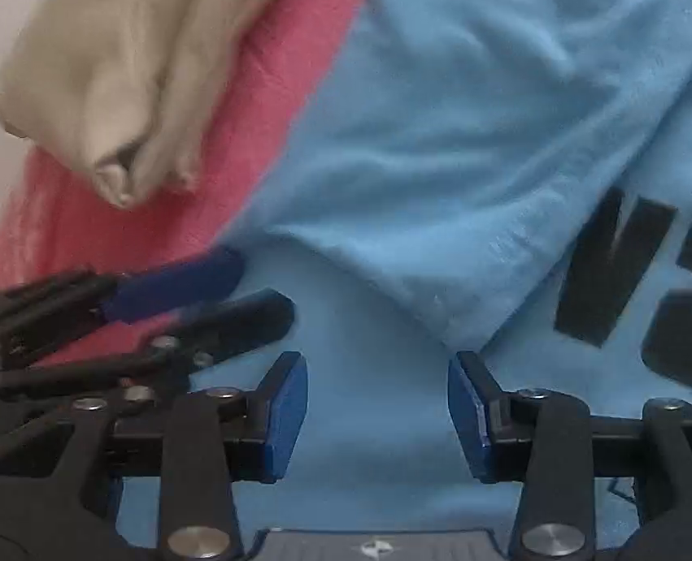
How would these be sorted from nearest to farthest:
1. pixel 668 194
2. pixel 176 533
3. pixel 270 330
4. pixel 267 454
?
pixel 176 533
pixel 267 454
pixel 668 194
pixel 270 330

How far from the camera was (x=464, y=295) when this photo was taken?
7.85 inches

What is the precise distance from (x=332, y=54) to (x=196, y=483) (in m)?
0.24

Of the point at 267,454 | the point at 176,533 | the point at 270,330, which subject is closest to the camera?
the point at 176,533

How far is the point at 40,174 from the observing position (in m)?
0.40

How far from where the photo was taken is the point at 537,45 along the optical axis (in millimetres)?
208

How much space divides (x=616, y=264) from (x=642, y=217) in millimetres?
17

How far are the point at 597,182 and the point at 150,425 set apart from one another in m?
0.16

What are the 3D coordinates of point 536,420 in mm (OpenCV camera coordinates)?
(31, 23, 94)

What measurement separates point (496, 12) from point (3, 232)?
38.8cm

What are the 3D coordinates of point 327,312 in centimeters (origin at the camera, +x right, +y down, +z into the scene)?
(-0.7, 1.2, 23.0)

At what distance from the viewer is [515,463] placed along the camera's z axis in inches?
3.64

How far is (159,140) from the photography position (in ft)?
0.84

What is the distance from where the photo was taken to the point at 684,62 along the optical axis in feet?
0.58

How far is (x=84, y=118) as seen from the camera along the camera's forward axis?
0.27 meters

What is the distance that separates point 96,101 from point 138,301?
106 millimetres

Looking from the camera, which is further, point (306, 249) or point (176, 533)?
point (306, 249)

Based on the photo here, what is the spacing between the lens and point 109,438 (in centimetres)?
8.1

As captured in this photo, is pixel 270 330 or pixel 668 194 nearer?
pixel 668 194

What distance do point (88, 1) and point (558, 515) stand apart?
370 mm

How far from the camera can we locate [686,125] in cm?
17.2

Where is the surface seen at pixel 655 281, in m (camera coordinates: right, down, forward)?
(0.094, 0.002, 0.168)

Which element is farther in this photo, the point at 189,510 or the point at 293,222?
the point at 293,222
